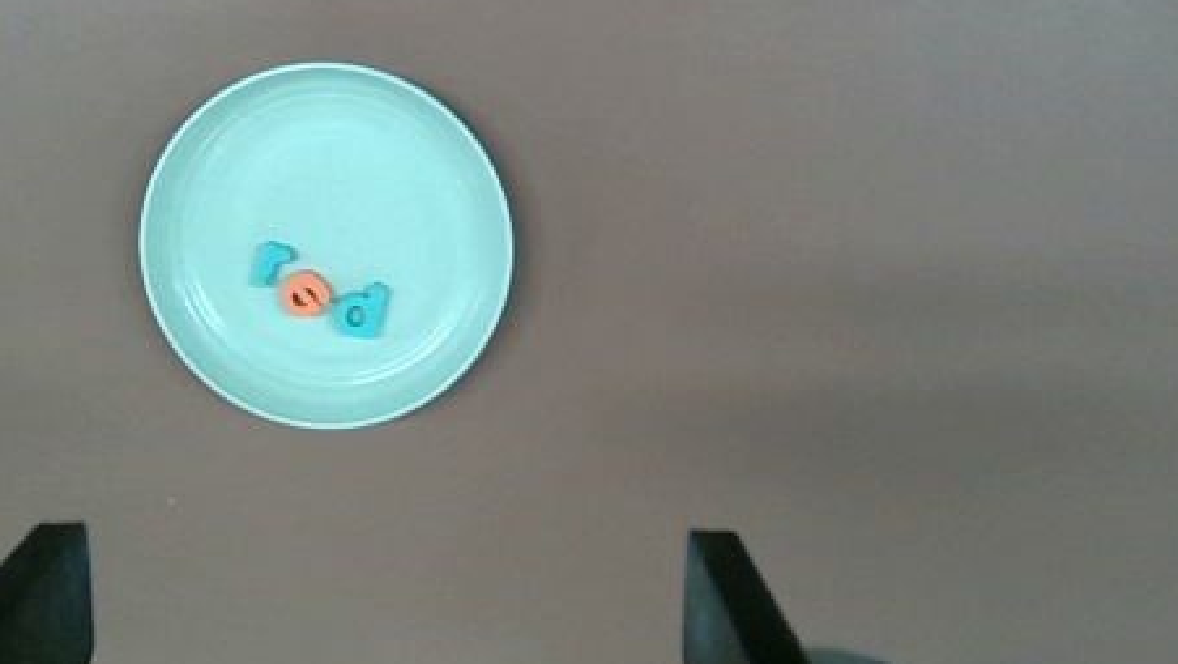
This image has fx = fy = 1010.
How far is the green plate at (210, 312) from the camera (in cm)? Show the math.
True span ≈ 20.2 cm
Opposite edges: (139, 245), (515, 245)
Span in pixels = 515 − 139 = 376 px
Distance = focal length × true span ÷ span in pixels = 1010 × 20.2 ÷ 376 = 54.3 cm
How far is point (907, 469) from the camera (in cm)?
57.5
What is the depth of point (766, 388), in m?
0.570
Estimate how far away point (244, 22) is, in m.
0.548
